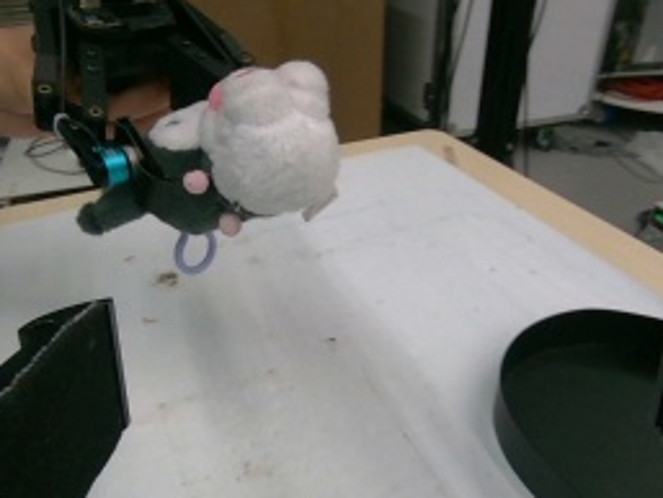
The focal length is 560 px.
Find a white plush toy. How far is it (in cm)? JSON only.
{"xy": [261, 127], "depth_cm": 19.0}
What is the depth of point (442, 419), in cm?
32.7
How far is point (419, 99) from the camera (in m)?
2.341
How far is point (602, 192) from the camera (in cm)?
210.3
